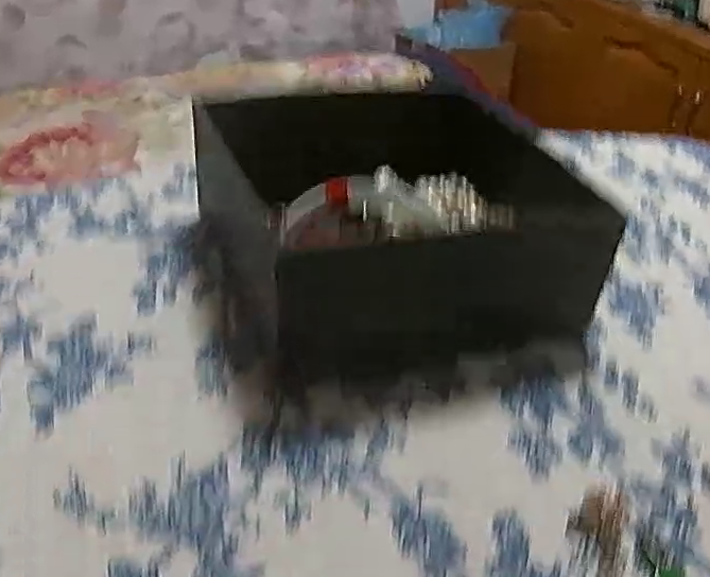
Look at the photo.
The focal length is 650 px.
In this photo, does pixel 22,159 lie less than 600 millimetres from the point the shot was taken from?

no

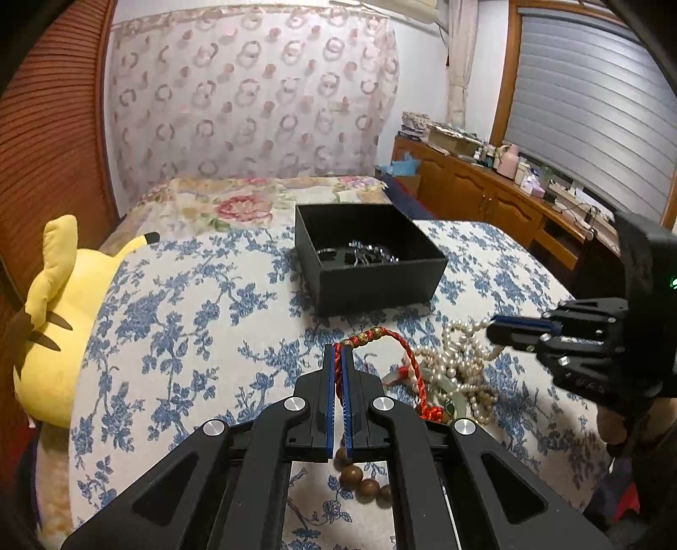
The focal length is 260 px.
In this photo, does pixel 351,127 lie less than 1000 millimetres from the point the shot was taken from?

no

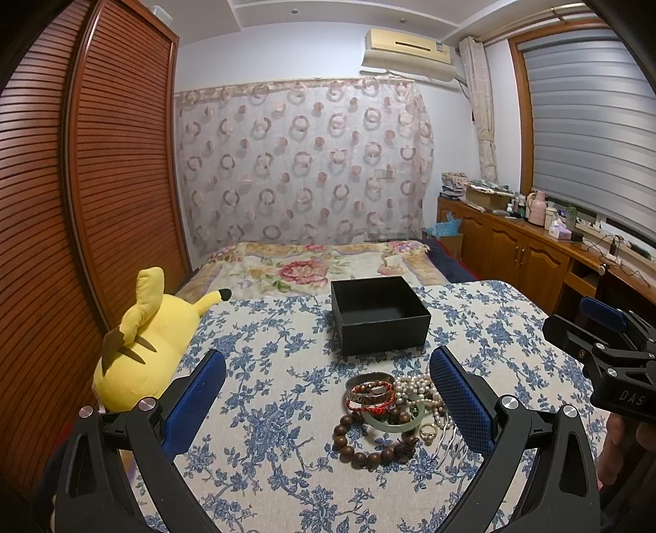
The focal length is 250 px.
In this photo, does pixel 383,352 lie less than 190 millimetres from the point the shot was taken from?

no

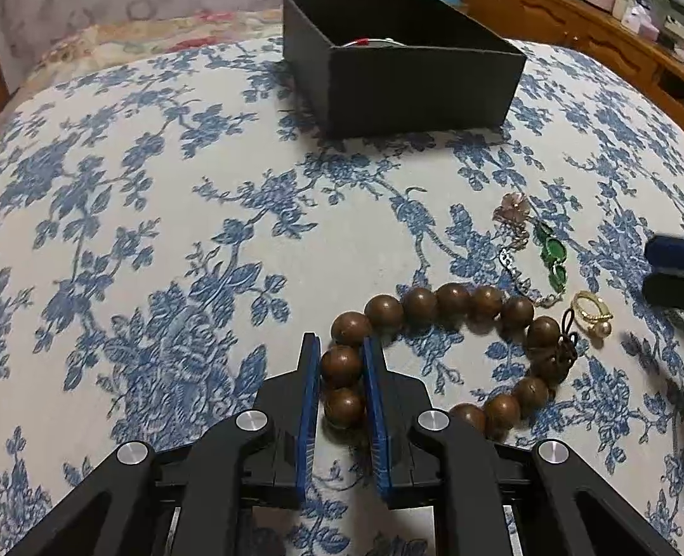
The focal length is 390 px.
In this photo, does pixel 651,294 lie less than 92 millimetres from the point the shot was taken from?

no

